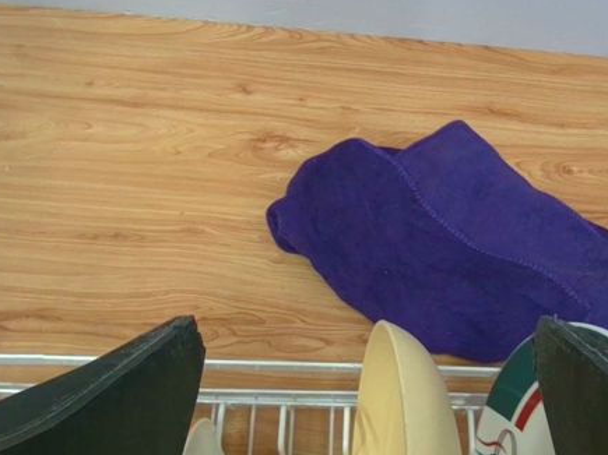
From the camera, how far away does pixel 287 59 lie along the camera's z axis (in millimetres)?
621

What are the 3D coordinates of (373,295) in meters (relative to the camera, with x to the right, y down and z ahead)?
(0.056, 0.054, 0.469)

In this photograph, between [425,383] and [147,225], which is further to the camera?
[147,225]

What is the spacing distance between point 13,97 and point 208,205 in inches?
9.01

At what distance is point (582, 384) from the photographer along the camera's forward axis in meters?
0.11

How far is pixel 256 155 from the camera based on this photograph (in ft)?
1.85

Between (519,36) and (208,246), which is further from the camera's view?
(519,36)

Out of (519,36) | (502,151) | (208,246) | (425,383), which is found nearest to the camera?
(425,383)

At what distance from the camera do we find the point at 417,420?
206 mm

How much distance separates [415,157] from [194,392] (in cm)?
42.2

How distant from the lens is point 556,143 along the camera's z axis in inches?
21.96

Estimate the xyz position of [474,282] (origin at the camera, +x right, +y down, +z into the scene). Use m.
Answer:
(0.134, 0.043, 0.458)

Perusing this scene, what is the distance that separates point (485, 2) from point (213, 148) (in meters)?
0.30

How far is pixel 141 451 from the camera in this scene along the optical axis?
11.4cm

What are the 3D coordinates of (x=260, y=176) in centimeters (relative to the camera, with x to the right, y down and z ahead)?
(-3.7, -4.5, 55.1)

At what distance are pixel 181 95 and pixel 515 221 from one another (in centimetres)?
33.6

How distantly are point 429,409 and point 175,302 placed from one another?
31.7cm

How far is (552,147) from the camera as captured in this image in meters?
0.56

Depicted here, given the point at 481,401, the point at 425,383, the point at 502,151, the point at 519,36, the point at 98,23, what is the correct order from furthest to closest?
the point at 98,23 > the point at 519,36 > the point at 502,151 > the point at 481,401 > the point at 425,383

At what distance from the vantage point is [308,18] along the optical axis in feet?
2.06

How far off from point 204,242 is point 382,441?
25.1cm

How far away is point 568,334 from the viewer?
121 mm

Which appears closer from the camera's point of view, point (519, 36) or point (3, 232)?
point (3, 232)
